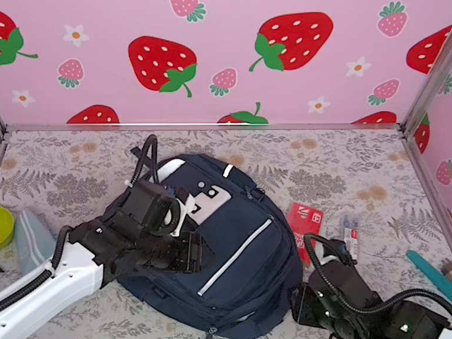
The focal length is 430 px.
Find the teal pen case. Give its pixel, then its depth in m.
(422, 264), 0.969 m
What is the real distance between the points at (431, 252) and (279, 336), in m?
0.425
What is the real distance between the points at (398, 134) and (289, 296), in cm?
70.9
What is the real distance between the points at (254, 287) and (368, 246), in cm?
32.5
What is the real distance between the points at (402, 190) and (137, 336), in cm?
75.3
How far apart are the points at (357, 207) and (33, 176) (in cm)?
83.4
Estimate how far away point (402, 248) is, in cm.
99.5
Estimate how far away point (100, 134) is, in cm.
123.2
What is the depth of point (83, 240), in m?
0.571
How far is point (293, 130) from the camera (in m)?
1.248
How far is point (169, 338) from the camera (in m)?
0.868
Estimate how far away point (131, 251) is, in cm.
59.2
